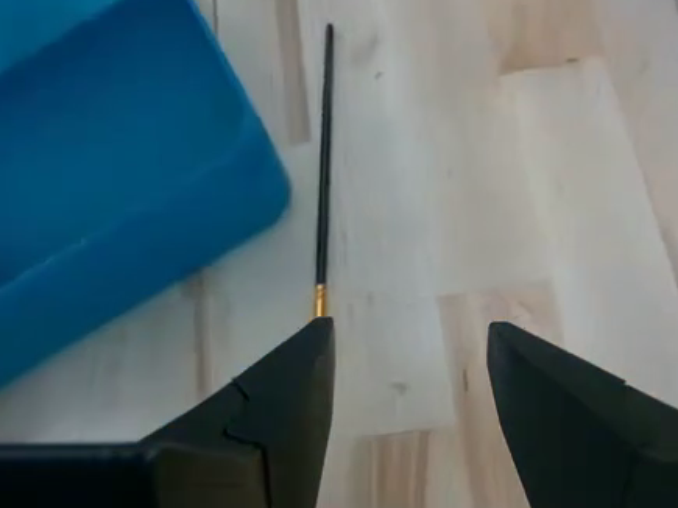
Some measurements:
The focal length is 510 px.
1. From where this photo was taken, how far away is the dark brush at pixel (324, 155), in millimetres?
226mm
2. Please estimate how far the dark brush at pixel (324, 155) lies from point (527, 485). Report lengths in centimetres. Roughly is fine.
17cm
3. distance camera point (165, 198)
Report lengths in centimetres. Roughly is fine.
16cm
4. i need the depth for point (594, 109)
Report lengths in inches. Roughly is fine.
8in
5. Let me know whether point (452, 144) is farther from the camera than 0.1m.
Yes
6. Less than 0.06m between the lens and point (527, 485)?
No
